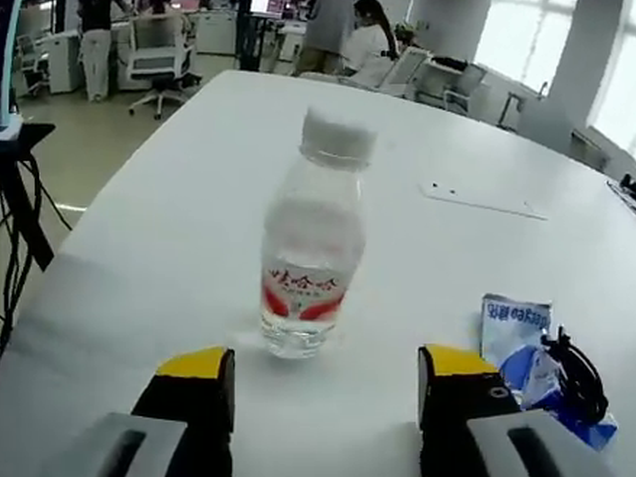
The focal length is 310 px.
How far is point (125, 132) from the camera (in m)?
2.036
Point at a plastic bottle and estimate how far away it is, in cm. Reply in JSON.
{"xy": [315, 234], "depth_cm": 13.9}
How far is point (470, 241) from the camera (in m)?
0.383
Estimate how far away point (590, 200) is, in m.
0.702
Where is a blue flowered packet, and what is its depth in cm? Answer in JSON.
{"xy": [512, 324], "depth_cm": 26.1}
